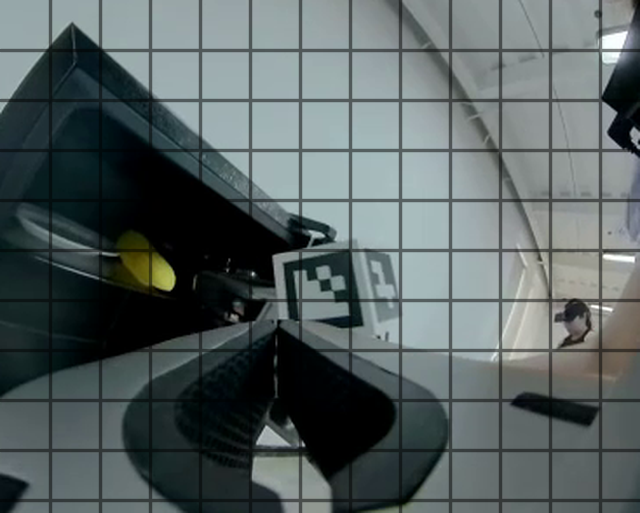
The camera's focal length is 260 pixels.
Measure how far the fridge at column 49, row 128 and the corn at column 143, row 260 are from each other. 254 millimetres
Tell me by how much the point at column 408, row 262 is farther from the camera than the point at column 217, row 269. 1247 millimetres
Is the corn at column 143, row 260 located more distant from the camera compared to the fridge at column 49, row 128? yes
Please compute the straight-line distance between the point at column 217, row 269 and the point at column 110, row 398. 326 millimetres
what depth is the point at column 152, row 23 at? 554 millimetres
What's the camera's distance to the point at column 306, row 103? 998 millimetres
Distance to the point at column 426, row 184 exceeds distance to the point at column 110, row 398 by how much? 1547 millimetres
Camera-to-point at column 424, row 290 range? 1776 millimetres
